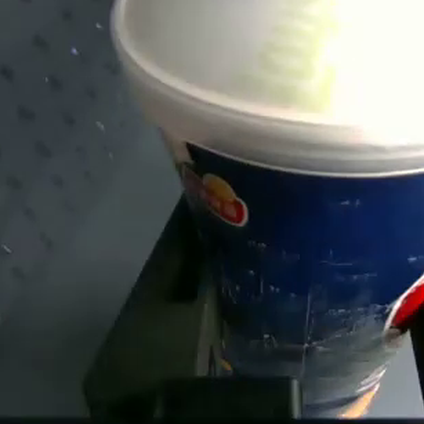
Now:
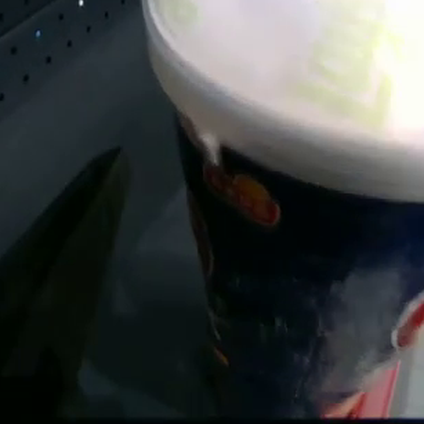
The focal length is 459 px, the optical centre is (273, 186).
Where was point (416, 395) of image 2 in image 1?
out of view
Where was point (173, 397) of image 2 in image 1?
out of view
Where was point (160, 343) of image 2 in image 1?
out of view
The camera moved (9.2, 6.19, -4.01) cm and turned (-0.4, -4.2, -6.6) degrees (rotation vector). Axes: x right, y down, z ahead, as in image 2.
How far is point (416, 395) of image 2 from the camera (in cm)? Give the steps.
Match in image 1: out of view, so can't triangulate
Depth ≈ 24.0 cm
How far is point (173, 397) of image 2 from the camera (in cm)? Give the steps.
Match in image 1: out of view, so can't triangulate
Depth ≈ 22.0 cm
